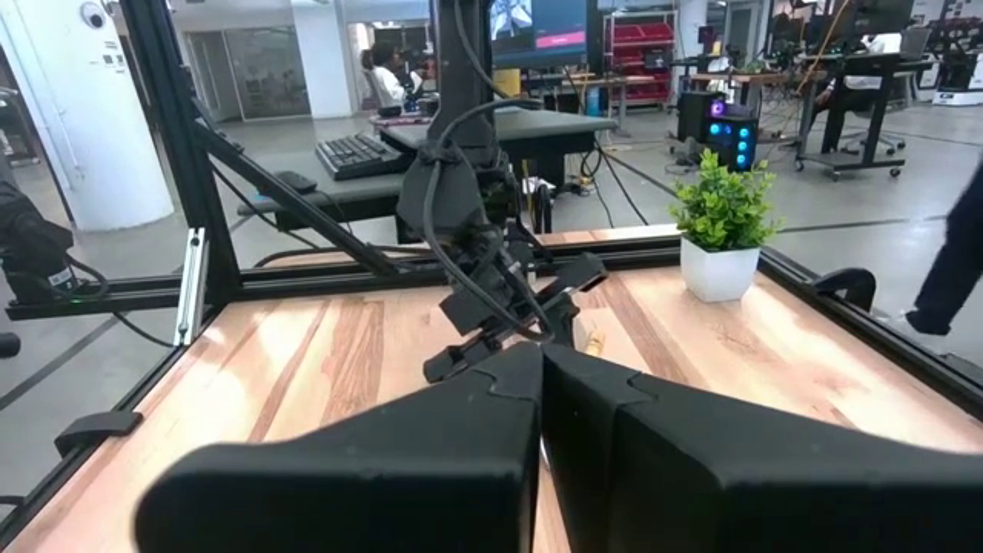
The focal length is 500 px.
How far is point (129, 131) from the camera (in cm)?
347.1
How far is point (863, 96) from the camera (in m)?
3.64
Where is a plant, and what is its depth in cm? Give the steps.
Pixel: (722, 214)
Edge pixels: (678, 194), (768, 213)
Apparent size = √((768 - 678)² + (213 - 194)²) = 92 px
Actual size ≈ 9.8 cm
Depth = focal length × actual size / apparent size = 500 × 9.8 / 92 = 53.3 cm
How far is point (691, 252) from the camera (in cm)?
59.4
